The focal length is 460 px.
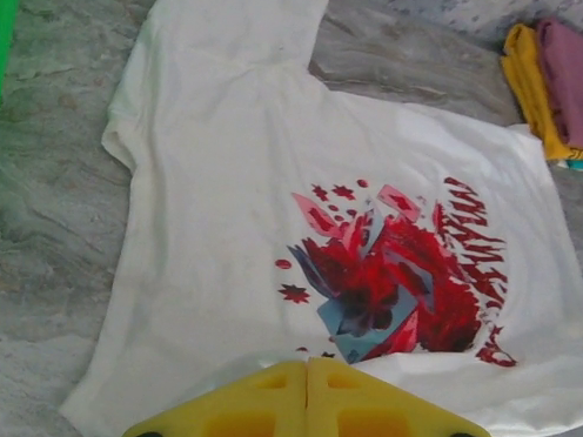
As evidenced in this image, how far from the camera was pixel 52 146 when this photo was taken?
14.21 inches

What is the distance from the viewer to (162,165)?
39.6 cm

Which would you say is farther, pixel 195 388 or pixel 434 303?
pixel 434 303

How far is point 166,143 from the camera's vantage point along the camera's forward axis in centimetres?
40.4

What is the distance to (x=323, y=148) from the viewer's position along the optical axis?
48.0 centimetres

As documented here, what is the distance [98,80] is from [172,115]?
6.8cm

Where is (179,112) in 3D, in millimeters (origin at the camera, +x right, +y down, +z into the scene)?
(-102, -97, 421)

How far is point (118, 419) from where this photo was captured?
31.7cm

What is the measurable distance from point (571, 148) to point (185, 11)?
54.9 centimetres

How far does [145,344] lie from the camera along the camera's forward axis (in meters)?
0.341

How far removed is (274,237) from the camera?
0.419 m

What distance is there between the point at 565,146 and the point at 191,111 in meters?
0.521

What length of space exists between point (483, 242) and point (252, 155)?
298 millimetres

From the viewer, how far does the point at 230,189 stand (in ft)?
1.371

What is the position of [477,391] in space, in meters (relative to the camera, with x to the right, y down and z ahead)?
(0.166, 0.154, 0.408)

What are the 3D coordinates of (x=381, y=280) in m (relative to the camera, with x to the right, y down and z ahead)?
(0.089, 0.061, 0.454)

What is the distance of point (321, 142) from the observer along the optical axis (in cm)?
48.1

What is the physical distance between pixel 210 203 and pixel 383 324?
0.195 m

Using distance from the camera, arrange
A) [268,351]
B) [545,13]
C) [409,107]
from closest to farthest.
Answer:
[268,351] < [409,107] < [545,13]

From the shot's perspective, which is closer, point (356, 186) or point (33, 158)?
point (33, 158)

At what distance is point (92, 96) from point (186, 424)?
38.1 centimetres

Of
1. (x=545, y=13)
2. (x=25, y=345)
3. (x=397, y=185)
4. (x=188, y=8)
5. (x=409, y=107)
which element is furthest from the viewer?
(x=545, y=13)

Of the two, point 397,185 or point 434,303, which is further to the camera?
point 397,185
